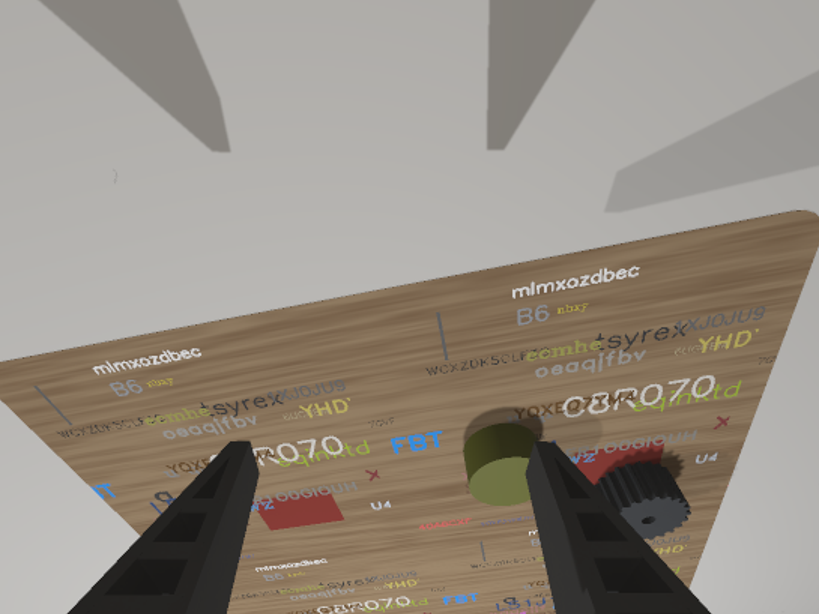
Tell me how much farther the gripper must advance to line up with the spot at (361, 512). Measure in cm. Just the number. 7.7
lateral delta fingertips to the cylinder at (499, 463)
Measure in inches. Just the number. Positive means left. -1.9
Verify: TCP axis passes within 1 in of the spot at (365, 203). No.
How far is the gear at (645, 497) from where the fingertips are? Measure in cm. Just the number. 18.0
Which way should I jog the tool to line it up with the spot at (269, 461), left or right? left
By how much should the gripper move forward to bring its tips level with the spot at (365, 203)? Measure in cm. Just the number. 8.1
